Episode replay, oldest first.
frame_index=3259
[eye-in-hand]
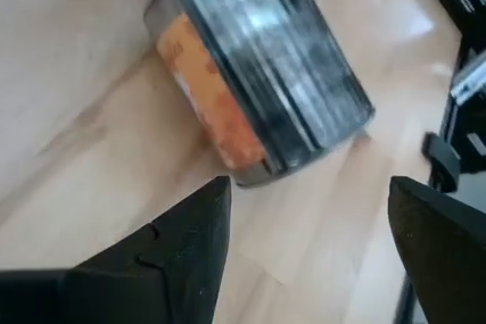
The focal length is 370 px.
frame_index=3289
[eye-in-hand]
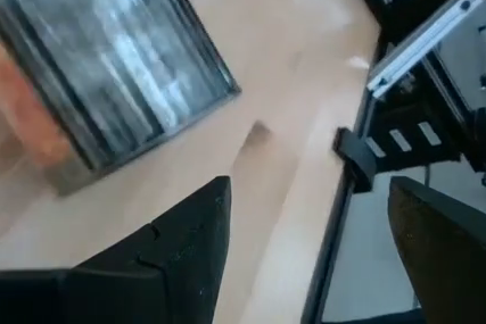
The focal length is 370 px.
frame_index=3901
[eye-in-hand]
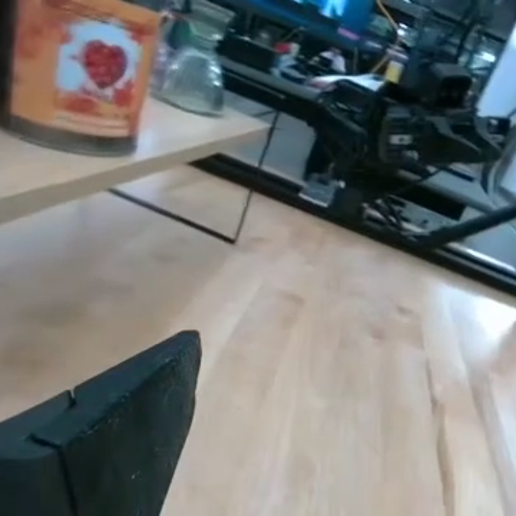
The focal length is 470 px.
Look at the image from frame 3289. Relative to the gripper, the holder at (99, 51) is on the left.
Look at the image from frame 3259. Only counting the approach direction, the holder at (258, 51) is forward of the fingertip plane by 2 in.
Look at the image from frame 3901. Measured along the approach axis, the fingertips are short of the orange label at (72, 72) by 5 in.
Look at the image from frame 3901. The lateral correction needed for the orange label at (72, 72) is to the left.
